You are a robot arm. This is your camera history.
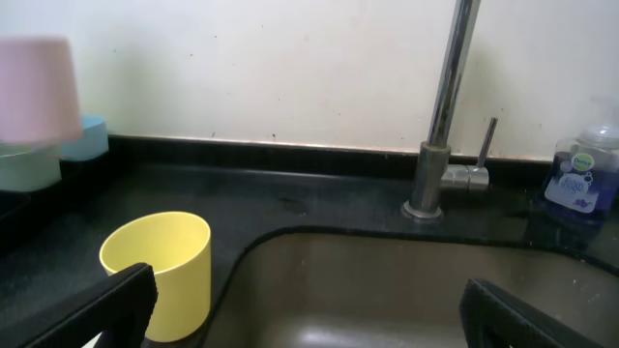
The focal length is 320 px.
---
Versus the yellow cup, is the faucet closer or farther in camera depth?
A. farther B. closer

A

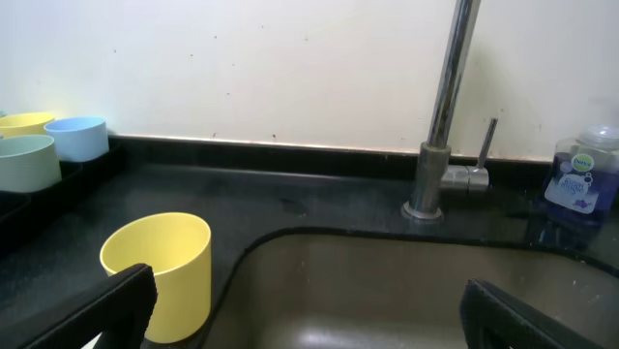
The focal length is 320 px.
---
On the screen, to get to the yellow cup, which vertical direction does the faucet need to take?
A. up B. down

B

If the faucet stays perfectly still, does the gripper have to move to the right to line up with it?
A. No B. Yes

B

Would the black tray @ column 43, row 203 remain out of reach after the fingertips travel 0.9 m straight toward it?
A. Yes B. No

B

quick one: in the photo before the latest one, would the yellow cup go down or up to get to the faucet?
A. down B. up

B

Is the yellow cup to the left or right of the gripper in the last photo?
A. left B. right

A

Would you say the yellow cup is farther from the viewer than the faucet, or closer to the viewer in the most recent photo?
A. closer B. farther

A

